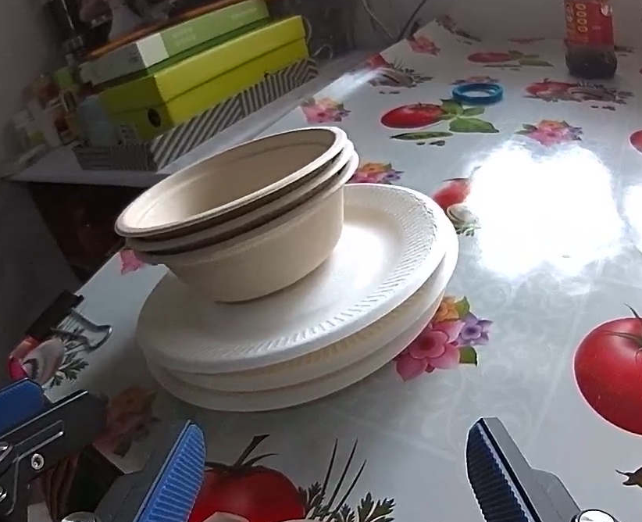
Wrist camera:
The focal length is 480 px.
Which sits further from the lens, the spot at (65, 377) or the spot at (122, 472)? The spot at (65, 377)
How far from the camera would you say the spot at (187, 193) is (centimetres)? 28.5 cm
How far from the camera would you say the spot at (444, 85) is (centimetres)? 52.0 cm
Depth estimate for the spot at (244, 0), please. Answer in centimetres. 63.4 cm
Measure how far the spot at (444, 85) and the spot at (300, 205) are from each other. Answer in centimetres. 38.9 cm
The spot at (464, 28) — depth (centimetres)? 70.5 cm
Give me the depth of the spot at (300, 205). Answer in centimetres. 21.1 cm
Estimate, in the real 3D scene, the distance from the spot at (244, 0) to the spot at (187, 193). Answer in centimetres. 49.3 cm
